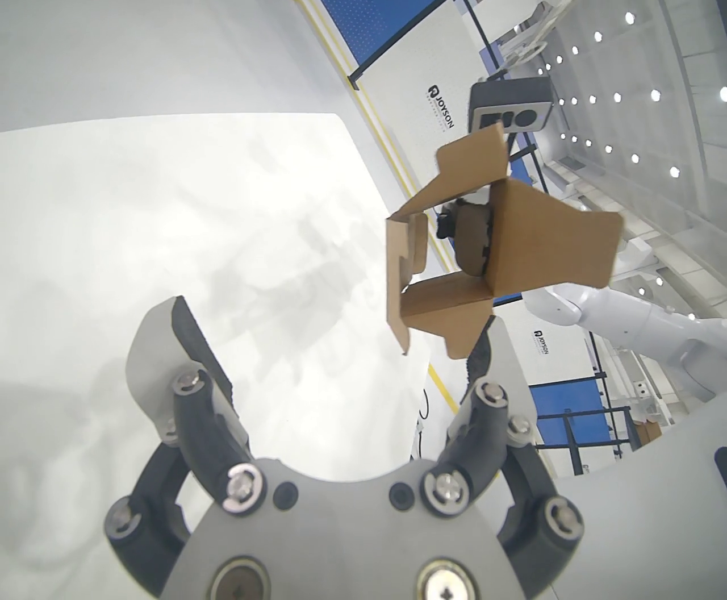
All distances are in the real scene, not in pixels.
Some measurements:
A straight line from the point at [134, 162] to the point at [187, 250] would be 3.5 inches long.
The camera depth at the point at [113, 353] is 7.3 inches.
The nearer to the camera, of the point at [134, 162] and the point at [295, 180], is the point at [134, 162].
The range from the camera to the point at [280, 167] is 15.8 inches.
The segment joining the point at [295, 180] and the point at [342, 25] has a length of 124.0 inches.
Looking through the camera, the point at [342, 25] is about 94.8 inches away.
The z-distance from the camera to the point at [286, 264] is 14.0 inches.
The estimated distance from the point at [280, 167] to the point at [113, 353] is 12.9 inches.
